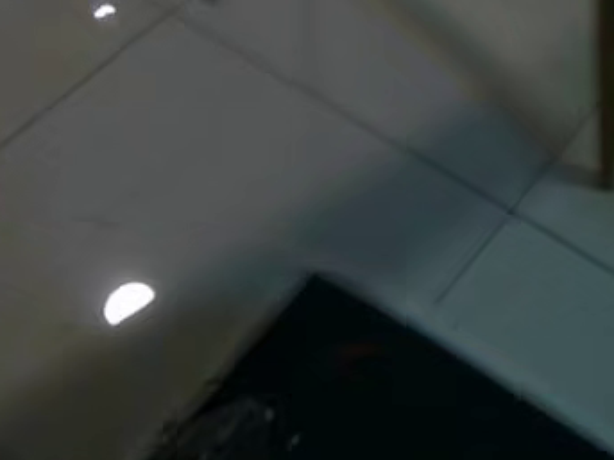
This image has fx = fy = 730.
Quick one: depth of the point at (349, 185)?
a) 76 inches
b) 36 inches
b
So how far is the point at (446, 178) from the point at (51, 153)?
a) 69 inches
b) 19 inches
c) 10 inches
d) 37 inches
b
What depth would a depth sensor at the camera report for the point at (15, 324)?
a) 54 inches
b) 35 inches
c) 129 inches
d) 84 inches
b
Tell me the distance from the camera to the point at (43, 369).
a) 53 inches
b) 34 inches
b
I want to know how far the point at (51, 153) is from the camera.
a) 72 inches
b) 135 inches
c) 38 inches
c
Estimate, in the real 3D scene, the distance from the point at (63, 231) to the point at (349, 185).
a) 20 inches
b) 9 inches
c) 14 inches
c
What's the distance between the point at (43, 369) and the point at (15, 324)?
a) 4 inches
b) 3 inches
b
